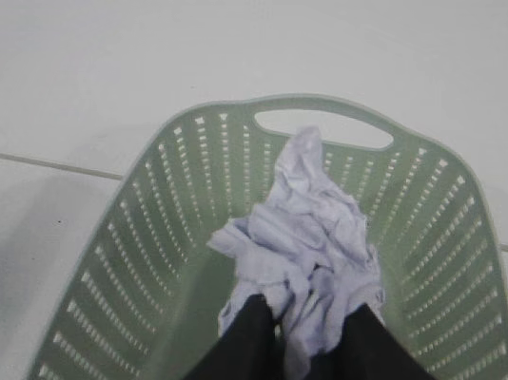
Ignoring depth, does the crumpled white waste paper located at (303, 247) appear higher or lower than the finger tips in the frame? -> higher
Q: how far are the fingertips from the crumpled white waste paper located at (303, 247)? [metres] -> 0.017
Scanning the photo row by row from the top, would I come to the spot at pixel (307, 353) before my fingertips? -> no
